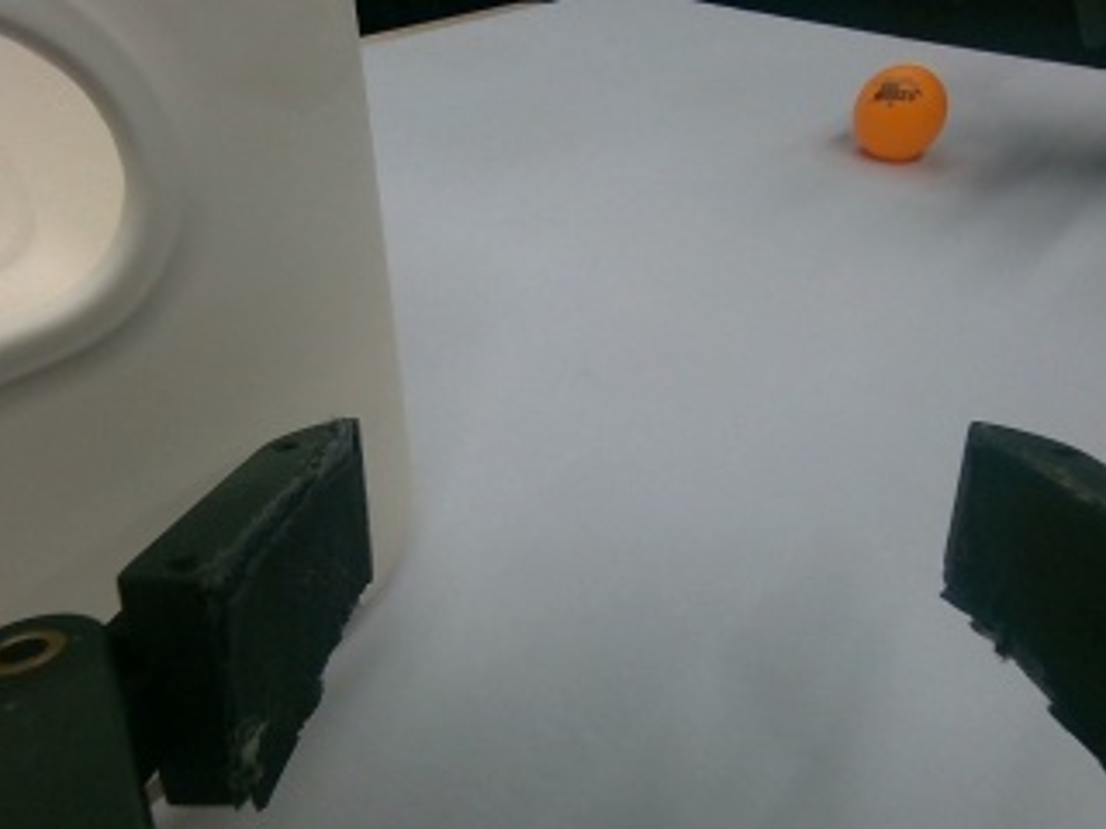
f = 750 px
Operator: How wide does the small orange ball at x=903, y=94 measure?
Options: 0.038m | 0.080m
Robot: 0.038m
